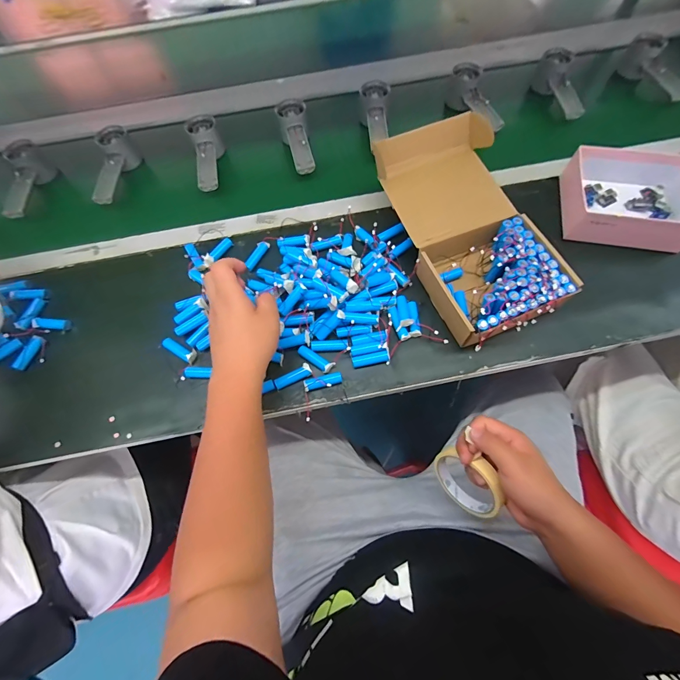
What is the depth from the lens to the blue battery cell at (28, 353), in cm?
48.0
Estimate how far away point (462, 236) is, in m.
0.430
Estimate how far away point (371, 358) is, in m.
0.442
